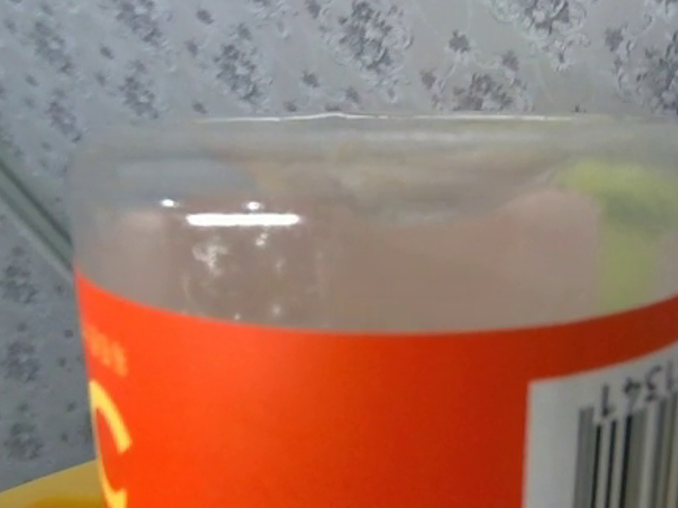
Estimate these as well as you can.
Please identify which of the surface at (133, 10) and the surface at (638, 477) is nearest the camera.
The surface at (638, 477).
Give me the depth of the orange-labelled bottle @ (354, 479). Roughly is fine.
2 inches.
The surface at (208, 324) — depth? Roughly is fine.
2 inches.
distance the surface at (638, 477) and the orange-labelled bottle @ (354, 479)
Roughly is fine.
1 inch.
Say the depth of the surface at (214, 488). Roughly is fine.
2 inches.
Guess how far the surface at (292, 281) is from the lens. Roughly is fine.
2 inches.
